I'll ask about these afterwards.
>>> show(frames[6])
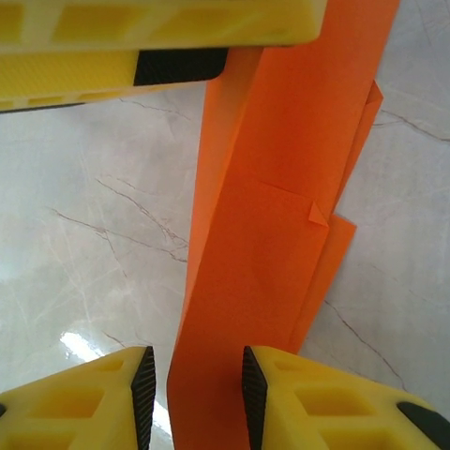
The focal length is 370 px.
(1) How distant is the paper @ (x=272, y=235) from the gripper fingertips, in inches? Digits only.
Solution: 1.5
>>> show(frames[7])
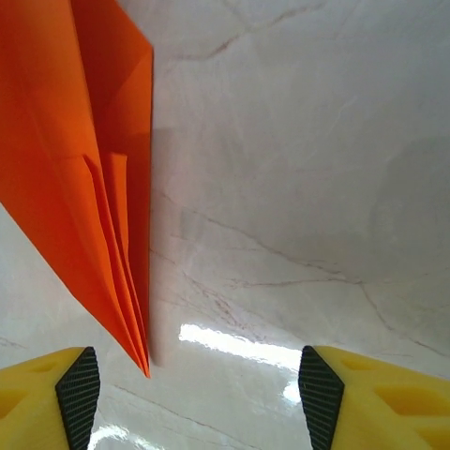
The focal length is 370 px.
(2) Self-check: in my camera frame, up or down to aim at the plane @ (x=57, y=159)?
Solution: up
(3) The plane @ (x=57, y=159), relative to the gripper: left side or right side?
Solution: left
